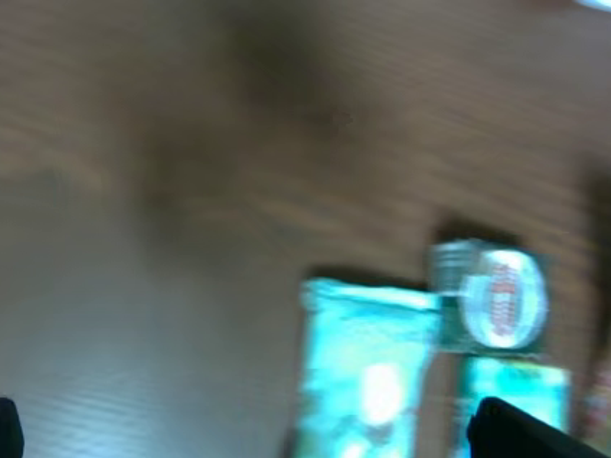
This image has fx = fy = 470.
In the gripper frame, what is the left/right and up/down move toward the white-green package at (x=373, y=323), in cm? Move 7.3 centimeters right and 7.3 centimeters down.
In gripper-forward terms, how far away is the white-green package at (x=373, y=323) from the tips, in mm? Around 146 millimeters forward.
